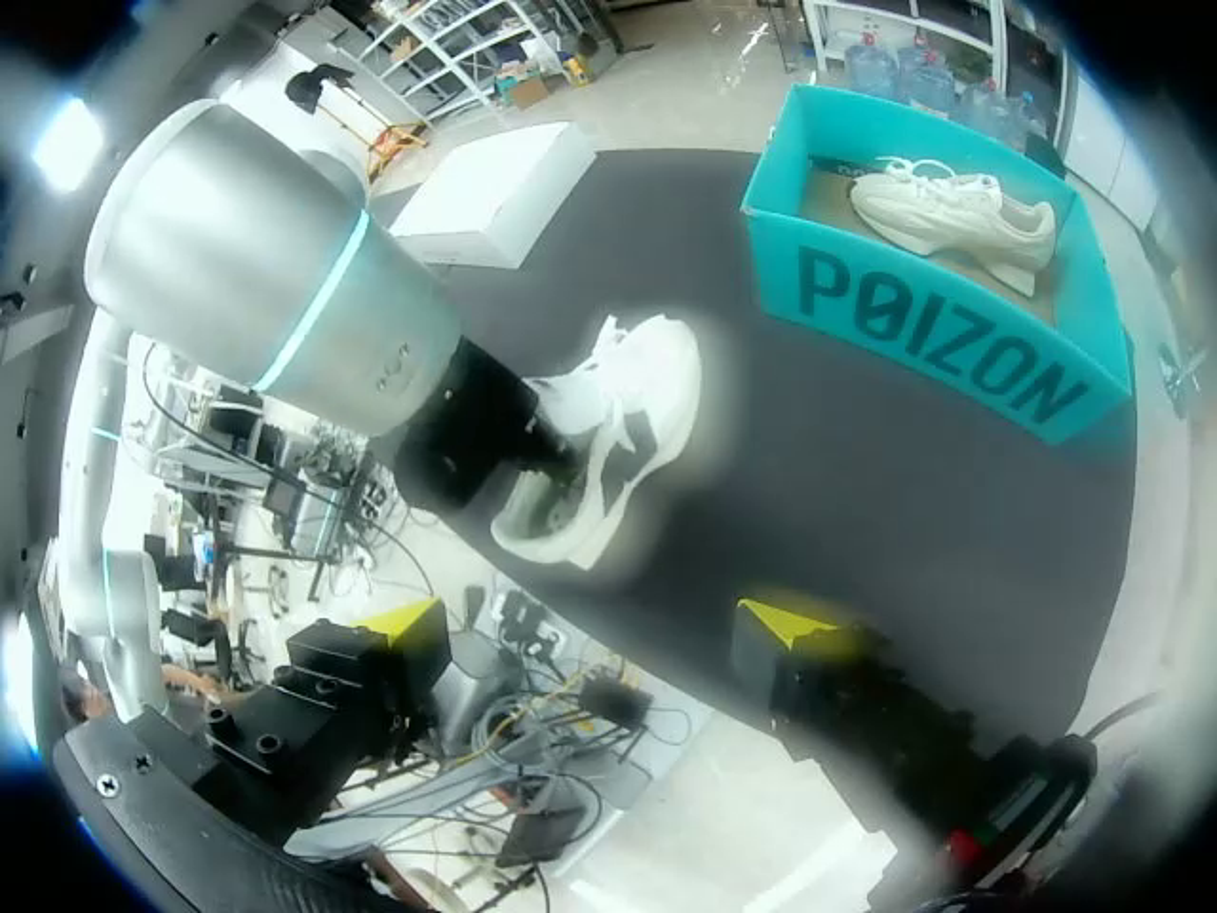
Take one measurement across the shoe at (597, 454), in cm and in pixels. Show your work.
Real span ≈ 23.4 cm
Opposite edges: (570, 559), (630, 331)
Span in the image = √((630 − 570)² + (559 − 331)²) = 236 px
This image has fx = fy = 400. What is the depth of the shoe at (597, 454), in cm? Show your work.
Depth = focal length × real span / span in the image = 400 × 23.4 / 236 = 39.7 cm
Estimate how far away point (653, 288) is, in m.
0.473
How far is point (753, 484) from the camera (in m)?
0.374
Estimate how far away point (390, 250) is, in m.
0.139
